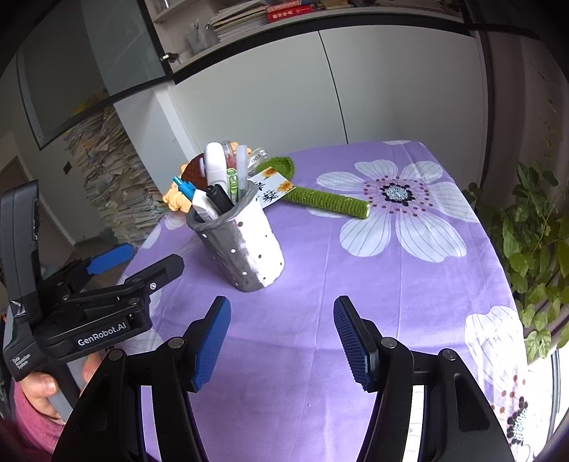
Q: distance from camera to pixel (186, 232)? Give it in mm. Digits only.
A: 372
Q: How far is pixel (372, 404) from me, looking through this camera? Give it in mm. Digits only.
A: 121
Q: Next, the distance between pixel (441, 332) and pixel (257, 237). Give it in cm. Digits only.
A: 18.7
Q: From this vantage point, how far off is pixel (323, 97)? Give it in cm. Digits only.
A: 53.6
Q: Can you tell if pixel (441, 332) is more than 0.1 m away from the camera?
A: Yes.
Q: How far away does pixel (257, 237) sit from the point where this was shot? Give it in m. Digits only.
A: 0.199
